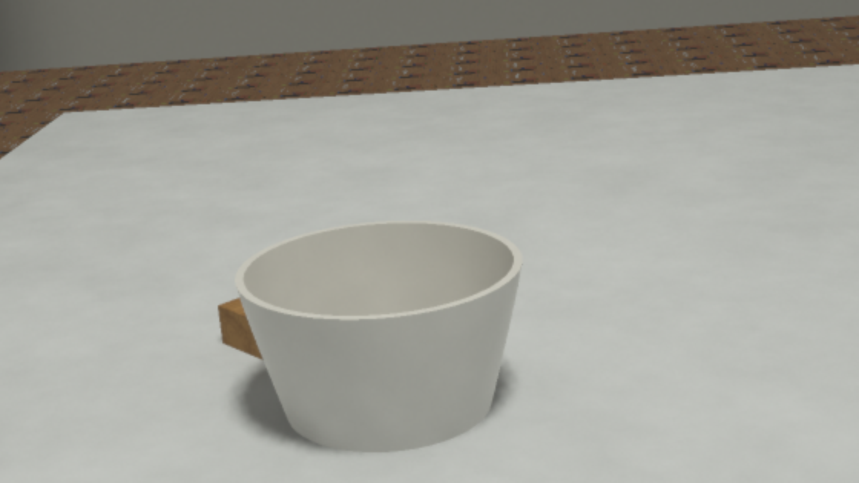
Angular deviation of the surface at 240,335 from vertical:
0°
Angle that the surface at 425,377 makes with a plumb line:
14°
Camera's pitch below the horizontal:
19°
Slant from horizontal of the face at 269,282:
78°
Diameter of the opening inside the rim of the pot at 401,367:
5 in
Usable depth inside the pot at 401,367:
3 in
